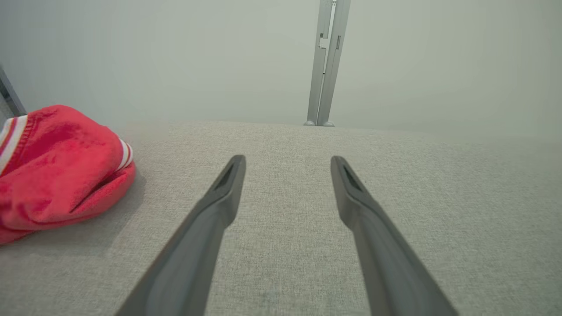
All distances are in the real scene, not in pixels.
1. Measure the straight-line distance from point column 510, row 188 to point column 262, row 189. Use a full sentence.
The Euclidean distance from point column 510, row 188 to point column 262, row 189 measures 32.9 cm.
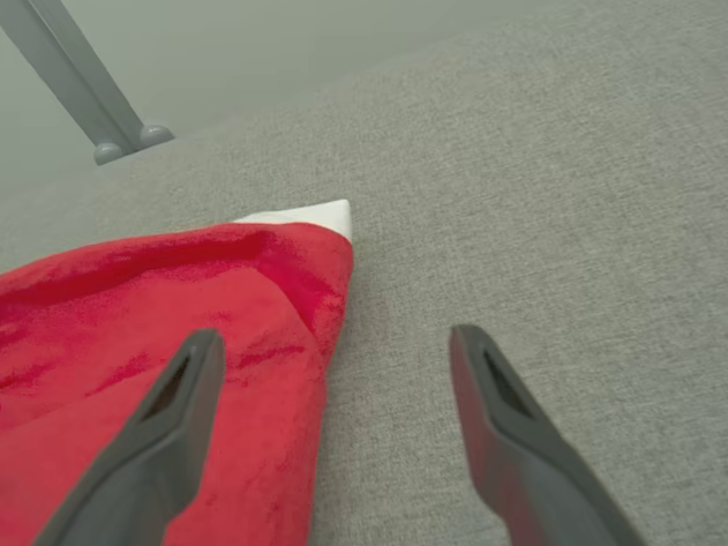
2. Measure the straight-line distance from point column 488, row 436 to point column 331, row 418. Use a full sentence.
The Euclidean distance from point column 488, row 436 to point column 331, row 418 measures 12.7 cm.
